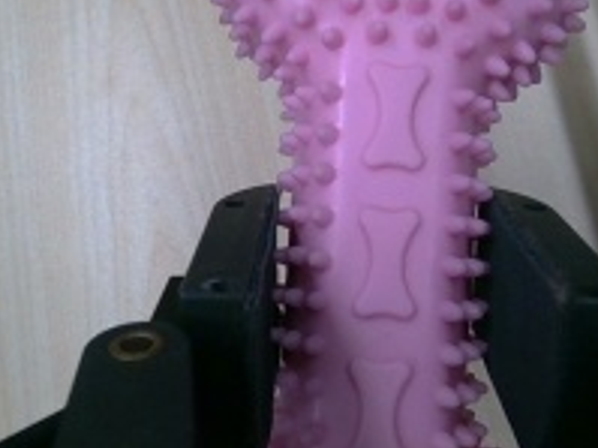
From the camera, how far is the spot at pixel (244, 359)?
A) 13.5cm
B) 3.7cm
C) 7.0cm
C
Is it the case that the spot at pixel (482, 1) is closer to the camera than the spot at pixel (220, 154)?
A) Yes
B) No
A
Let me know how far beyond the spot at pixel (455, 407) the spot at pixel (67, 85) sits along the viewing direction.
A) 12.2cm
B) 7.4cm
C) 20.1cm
A
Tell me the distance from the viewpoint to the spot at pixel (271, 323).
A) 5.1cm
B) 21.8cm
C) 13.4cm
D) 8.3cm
D
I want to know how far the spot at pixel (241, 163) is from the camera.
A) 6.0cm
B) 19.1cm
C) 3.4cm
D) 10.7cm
B
